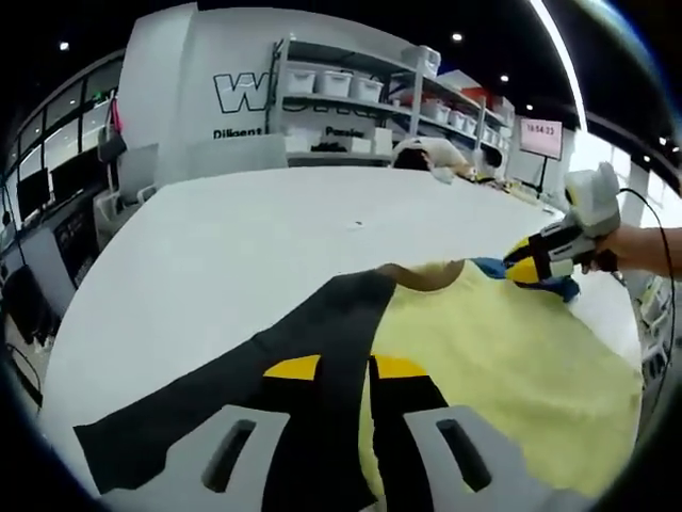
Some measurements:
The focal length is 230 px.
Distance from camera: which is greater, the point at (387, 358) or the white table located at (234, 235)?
The white table located at (234, 235), it's more distant.
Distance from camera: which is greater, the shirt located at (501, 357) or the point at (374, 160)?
The point at (374, 160), it's more distant.
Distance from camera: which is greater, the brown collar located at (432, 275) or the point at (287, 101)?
The point at (287, 101), it's more distant.
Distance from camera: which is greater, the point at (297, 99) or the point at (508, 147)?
The point at (508, 147), it's more distant.
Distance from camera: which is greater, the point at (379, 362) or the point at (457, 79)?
The point at (457, 79), it's more distant.
